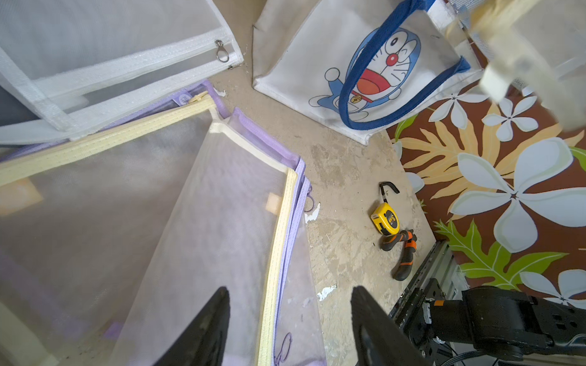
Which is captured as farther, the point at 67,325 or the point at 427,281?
the point at 427,281

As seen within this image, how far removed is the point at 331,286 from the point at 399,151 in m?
0.556

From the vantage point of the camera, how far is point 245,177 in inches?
8.75

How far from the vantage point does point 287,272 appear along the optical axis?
256 millimetres

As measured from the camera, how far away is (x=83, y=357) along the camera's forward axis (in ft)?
0.451

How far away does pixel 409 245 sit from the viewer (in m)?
0.457

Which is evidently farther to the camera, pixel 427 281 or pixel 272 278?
pixel 427 281

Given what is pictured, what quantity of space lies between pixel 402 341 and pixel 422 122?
71.4cm

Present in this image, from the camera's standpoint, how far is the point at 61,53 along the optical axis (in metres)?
0.153

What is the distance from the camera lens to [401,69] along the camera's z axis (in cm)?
33.5

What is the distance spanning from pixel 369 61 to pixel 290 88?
130 mm

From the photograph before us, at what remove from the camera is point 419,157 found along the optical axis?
0.661 metres

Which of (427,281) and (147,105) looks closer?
(147,105)

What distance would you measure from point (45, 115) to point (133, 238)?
99 millimetres

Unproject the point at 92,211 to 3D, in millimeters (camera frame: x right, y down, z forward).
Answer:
(-155, 21, 163)

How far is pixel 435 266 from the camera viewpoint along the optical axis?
0.528m

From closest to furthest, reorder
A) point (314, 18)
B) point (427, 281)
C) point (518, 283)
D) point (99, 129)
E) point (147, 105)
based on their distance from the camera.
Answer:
point (99, 129), point (147, 105), point (314, 18), point (427, 281), point (518, 283)

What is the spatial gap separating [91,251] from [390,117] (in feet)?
1.397

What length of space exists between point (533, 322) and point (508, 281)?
326 millimetres

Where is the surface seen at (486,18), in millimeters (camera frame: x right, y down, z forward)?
(118, -94, 127)

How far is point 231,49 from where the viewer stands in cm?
27.6

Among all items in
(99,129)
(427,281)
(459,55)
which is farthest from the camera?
(427,281)

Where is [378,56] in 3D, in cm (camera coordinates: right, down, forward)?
(12.7, -17.7, 31.4)
